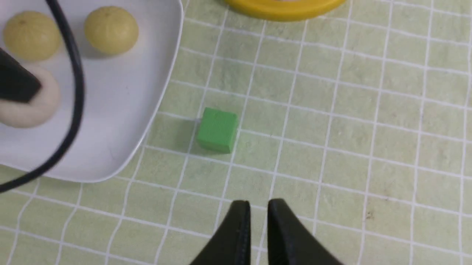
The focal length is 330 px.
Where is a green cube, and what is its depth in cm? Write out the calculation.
Location: (218, 129)
Endpoints: (212, 150), (221, 110)
Size in the image = √((221 − 212)² + (150 − 110)²) = 41 px
Actual size ≈ 4.3 cm
Distance = focal length × actual size / size in the image = 330 × 4.3 / 41 = 34.6 cm
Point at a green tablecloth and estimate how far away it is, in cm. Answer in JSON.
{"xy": [332, 140], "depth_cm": 36.2}
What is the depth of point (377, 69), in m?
0.39
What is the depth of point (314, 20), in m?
0.40
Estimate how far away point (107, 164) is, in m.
0.34
